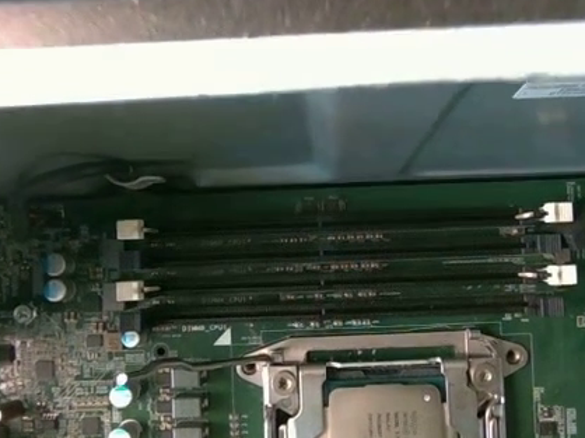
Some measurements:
In this picture, how far from the camera is pixel <419, 385>? Tell me briefly.
=> 18.5 cm.
What depth would a depth sensor at the camera report for pixel <454, 368>? Answer in a sentence.
=> Its depth is about 18.5 cm.
Say how far pixel <419, 385> is from pixel <454, 368>. Answer in a sentence.
=> My estimate is 1.3 cm.
Pixel <580, 325> — depth? Tell me briefly.
=> Looks like 18.9 cm.
Compute the depth of pixel <258, 258> in camera coordinates. Tell me briefly.
=> Looks like 19.9 cm.
